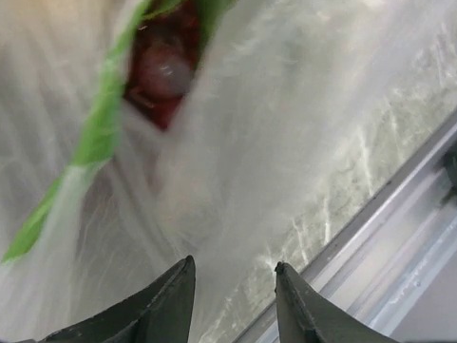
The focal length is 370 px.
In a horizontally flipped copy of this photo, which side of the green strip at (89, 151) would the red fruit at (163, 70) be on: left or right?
left

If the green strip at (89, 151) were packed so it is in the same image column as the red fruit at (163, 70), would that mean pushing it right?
yes

